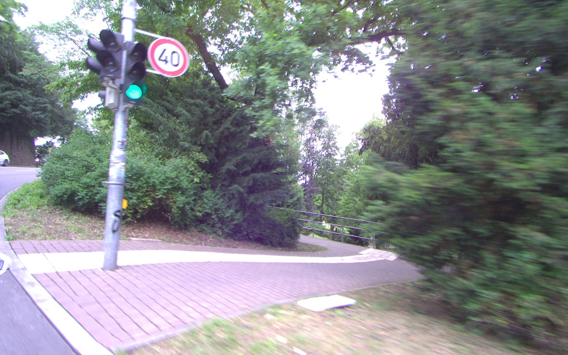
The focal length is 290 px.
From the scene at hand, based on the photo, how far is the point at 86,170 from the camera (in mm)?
7543

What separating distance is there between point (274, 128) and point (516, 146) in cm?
420

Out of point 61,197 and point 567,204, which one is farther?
point 61,197

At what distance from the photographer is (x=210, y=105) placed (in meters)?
10.1

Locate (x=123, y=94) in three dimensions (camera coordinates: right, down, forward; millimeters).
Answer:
(-2272, -1232, 4106)

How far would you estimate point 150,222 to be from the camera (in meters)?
8.00

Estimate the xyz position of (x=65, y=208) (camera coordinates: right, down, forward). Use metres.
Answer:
(-5.58, 0.55, 7.42)

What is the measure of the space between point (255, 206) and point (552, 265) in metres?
7.83

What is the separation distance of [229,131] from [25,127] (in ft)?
119

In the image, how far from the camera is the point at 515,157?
8.77 ft

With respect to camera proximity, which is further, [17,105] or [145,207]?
[17,105]

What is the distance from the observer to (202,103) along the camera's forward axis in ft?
28.8

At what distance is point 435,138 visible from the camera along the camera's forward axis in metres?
3.93

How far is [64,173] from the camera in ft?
23.7

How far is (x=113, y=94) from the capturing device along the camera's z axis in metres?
4.18

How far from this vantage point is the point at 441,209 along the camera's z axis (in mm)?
3227

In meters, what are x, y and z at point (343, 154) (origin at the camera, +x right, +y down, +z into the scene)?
(8.77, -4.51, 44.16)

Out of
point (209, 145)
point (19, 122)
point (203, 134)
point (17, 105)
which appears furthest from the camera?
point (19, 122)

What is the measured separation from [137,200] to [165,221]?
136 cm

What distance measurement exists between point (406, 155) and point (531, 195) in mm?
16991

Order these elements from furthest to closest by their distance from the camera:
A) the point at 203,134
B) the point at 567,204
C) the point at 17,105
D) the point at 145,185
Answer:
1. the point at 17,105
2. the point at 203,134
3. the point at 145,185
4. the point at 567,204

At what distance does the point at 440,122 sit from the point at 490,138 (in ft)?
1.57
